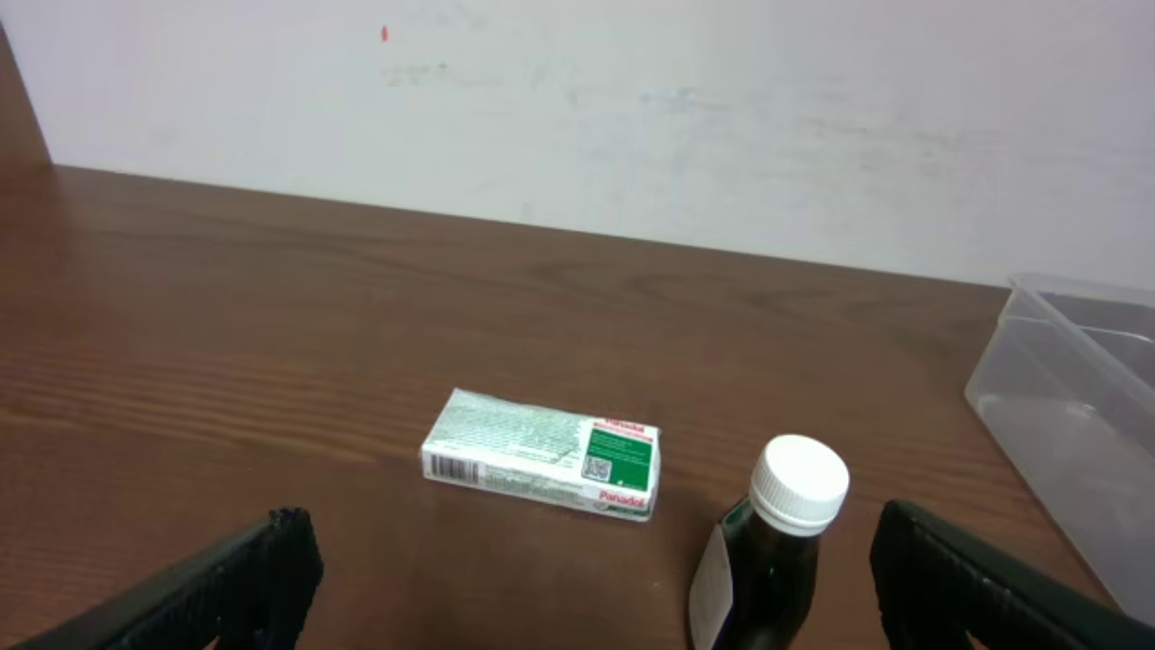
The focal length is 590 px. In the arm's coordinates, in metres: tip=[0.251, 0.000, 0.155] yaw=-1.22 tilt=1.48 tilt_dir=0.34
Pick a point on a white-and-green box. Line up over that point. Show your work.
White-and-green box: pixel (542, 452)
Going straight down, the gripper lands: below the picture
Error right in the picture ≈ -0.001 m
Error up in the picture ≈ 0.162 m
Picture right, in the arm's axes = (cos(yaw), sin(yaw)) = (cos(-1.22), sin(-1.22)) = (0.344, -0.939)
Picture up, in the arm's axes = (-sin(yaw), cos(yaw)) = (0.939, 0.344)
Move = error right * picture right + error up * picture up = -0.001 * (0.344, -0.939) + 0.162 * (0.939, 0.344) = (0.152, 0.057) m
Goal = tip + move = (0.251, 0.000) + (0.152, 0.057) = (0.403, 0.057) m
Distance to move = sqrt(0.152^2 + 0.057^2) = 0.162 m
Lined up already (within 0.02 m)? 0.162 >= 0.02, so no
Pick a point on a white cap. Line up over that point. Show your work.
White cap: pixel (800, 482)
Going straight down, the gripper lands: below the picture
Error right in the picture ≈ 0.082 m
Error up in the picture ≈ 0.075 m
Picture right, in the arm's axes = (cos(yaw), sin(yaw)) = (cos(-1.22), sin(-1.22)) = (0.344, -0.939)
Picture up, in the arm's axes = (-sin(yaw), cos(yaw)) = (0.939, 0.344)
Move = error right * picture right + error up * picture up = 0.082 * (0.344, -0.939) + 0.075 * (0.939, 0.344) = (0.099, -0.051) m
Goal = tip + move = (0.251, 0.000) + (0.099, -0.051) = (0.350, -0.051) m
Distance to move = sqrt(0.099^2 + (-0.051)^2) = 0.111 m
Lined up already (within 0.02 m)? 0.111 >= 0.02, so no
